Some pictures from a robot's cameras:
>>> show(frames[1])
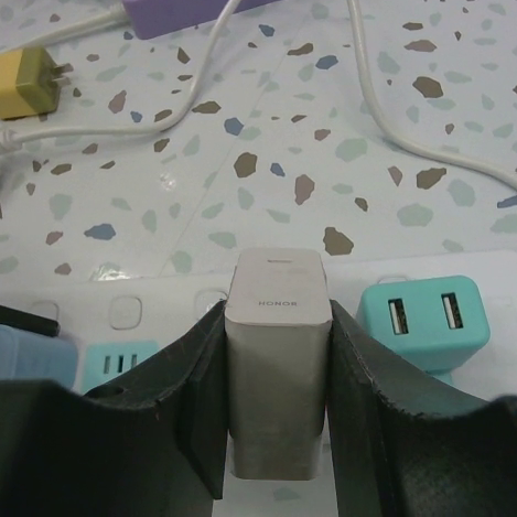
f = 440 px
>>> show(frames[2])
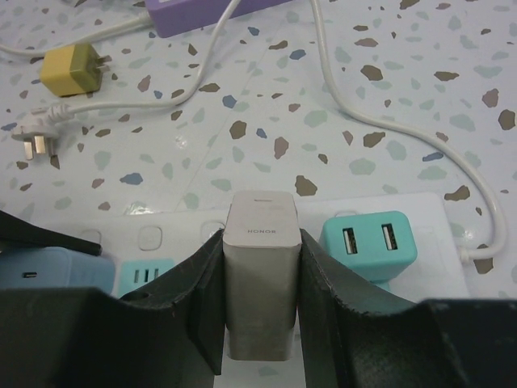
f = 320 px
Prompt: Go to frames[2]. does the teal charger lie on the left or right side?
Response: Right

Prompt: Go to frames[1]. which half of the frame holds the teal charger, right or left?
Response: Right

